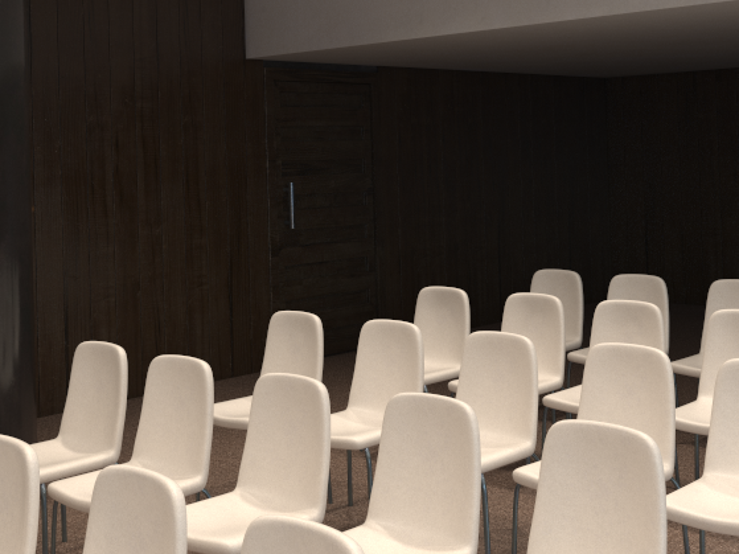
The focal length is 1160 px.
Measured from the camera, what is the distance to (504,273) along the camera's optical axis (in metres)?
11.7

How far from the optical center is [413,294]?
1059 cm

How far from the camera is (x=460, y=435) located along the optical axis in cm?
375

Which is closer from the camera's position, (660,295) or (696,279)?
(660,295)

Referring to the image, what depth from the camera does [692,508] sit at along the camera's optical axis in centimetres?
408

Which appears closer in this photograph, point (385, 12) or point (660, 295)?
point (660, 295)

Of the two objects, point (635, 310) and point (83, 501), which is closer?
point (83, 501)

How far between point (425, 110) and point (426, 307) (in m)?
4.08

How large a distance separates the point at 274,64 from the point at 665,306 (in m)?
3.74

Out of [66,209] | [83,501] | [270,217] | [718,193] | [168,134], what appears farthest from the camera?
[718,193]

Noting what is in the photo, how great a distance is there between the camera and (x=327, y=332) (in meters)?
9.83

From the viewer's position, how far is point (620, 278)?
289 inches

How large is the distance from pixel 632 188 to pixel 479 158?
246cm

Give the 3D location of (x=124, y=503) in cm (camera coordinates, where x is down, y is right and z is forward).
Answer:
(58, -63, 303)

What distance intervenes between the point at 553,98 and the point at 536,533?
9191 millimetres

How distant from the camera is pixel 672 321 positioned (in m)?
11.4

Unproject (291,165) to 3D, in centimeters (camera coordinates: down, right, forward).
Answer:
(-91, -64, 942)

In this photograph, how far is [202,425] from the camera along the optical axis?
4.51m

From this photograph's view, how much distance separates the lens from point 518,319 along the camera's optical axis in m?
6.51

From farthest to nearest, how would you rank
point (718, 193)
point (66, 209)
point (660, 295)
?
point (718, 193)
point (66, 209)
point (660, 295)

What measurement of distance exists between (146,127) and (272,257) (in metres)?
1.61

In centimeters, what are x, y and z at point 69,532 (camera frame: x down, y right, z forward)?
(115, -137, 538)

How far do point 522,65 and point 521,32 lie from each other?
3.05 meters
